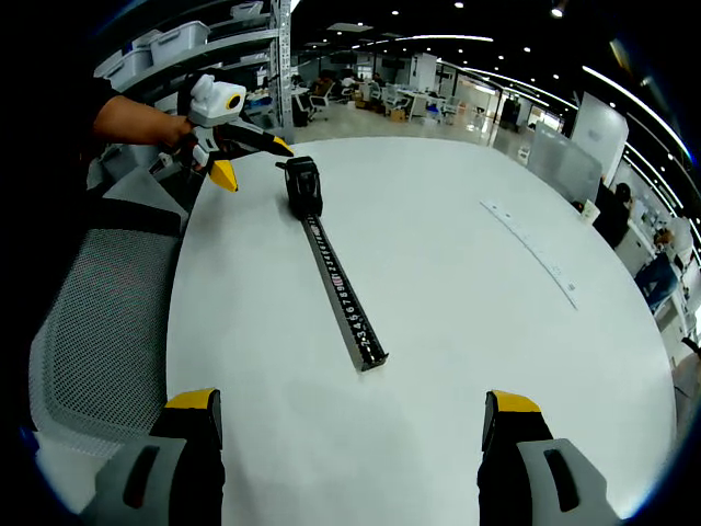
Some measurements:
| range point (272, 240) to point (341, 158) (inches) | 12 |
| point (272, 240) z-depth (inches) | 12 |
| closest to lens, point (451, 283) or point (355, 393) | point (355, 393) |
